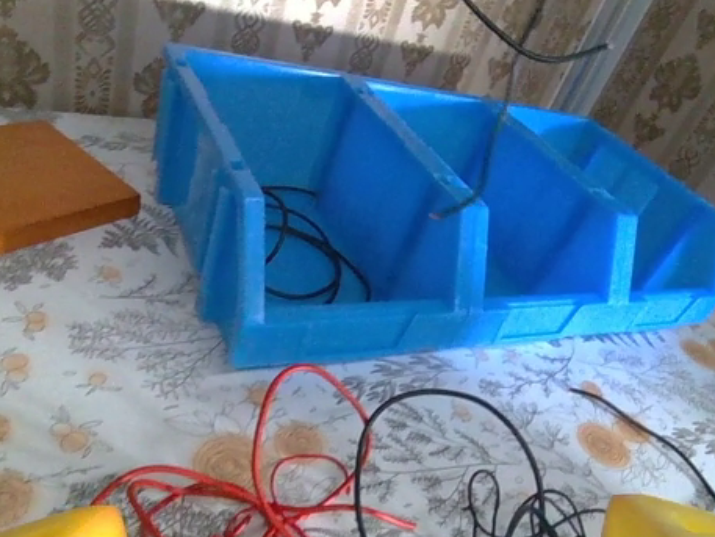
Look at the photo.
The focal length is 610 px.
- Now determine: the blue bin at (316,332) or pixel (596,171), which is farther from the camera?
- Pixel (596,171).
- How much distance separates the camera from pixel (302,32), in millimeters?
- Around 646 millimeters.
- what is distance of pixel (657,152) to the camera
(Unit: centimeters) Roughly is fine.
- Around 81 centimeters.
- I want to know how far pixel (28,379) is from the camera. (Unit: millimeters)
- Around 311 millimeters.
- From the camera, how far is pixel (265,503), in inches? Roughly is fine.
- Around 11 inches.
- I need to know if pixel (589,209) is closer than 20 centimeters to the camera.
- No.
